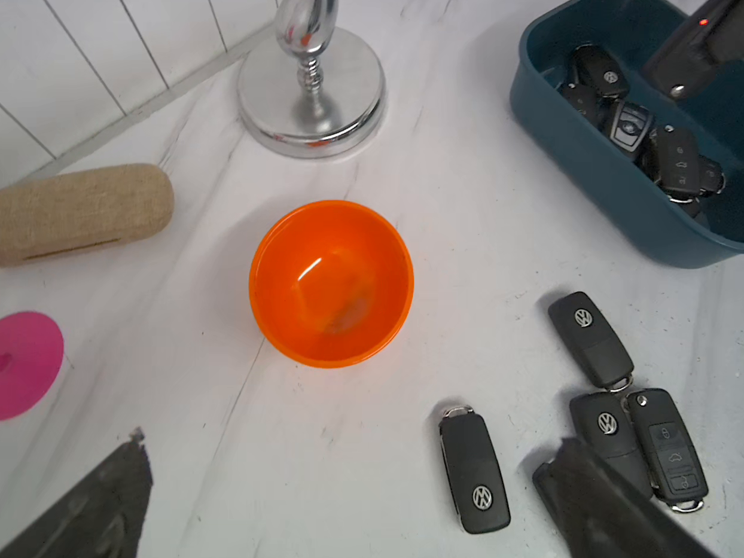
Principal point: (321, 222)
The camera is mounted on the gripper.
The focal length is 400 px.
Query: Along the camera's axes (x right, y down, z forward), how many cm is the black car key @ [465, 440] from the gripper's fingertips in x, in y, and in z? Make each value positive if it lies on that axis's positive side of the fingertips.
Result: [8.2, 8.1, 16.9]
